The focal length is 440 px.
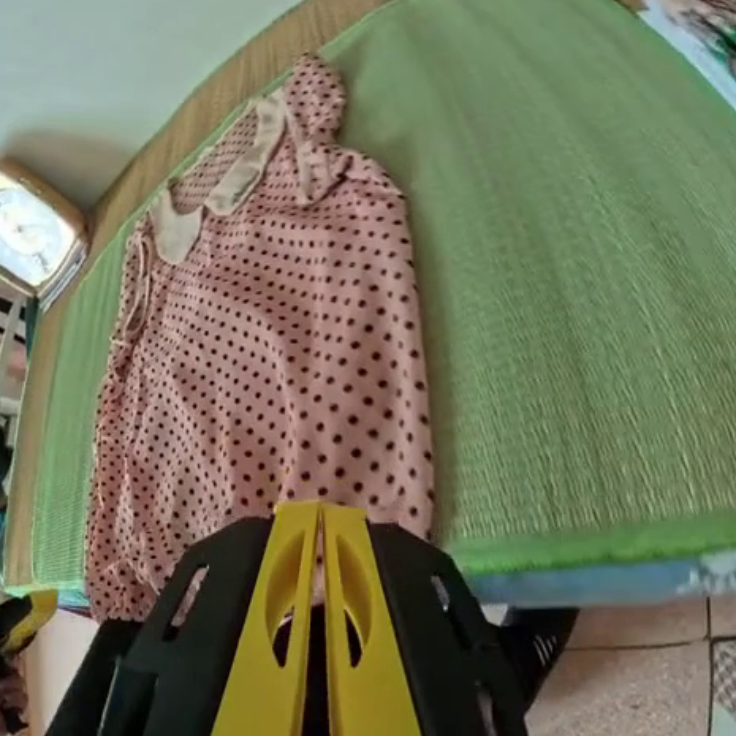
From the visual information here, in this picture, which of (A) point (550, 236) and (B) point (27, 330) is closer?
(A) point (550, 236)

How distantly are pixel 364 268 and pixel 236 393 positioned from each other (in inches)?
7.78

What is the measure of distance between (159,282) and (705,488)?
0.83 metres

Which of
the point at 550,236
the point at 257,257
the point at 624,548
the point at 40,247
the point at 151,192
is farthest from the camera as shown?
the point at 40,247

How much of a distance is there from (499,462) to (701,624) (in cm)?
71.6

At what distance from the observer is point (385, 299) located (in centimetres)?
40.6

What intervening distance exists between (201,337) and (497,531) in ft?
1.46

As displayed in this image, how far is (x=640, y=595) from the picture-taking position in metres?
0.26

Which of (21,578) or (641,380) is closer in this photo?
(641,380)

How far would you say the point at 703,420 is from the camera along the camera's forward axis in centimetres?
23.3

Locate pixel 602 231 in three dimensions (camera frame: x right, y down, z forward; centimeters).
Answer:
(17.8, -11.5, 32.4)

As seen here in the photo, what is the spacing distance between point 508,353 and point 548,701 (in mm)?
789

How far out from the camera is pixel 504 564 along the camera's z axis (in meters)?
0.26

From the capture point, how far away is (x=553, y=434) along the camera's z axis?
279 millimetres

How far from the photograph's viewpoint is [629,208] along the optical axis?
12.53 inches

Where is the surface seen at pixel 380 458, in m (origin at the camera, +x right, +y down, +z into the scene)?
(0.010, 0.071, 0.350)

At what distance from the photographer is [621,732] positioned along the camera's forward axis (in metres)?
0.58

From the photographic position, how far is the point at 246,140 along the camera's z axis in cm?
75.2

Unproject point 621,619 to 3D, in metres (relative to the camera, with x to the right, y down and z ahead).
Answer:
(0.505, 0.433, 0.680)

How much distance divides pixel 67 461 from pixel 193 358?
1.795 feet

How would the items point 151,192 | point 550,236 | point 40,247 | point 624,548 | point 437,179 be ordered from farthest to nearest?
1. point 40,247
2. point 151,192
3. point 437,179
4. point 550,236
5. point 624,548

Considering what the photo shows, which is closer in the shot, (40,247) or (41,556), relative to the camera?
(41,556)

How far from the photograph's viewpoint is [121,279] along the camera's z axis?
3.039 feet
